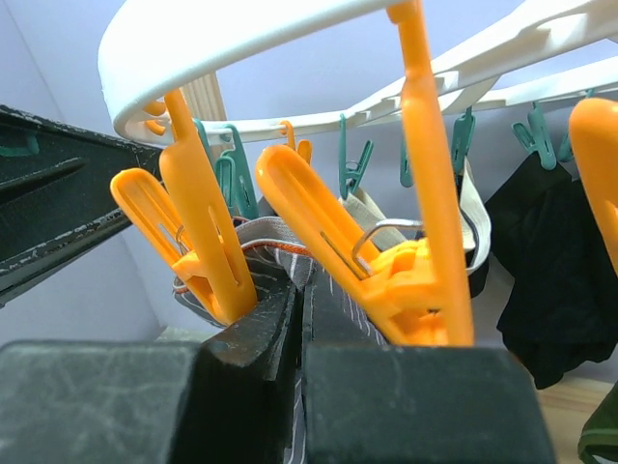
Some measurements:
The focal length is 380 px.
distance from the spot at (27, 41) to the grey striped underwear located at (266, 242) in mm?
~568 millimeters

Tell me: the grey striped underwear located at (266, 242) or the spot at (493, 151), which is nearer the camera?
the grey striped underwear located at (266, 242)

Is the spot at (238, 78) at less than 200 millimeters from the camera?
nope

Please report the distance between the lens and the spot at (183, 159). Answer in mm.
~100 millimeters

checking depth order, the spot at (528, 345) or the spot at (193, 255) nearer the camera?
the spot at (193, 255)

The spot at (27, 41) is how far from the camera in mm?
~494 millimeters

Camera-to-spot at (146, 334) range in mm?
~708 millimeters

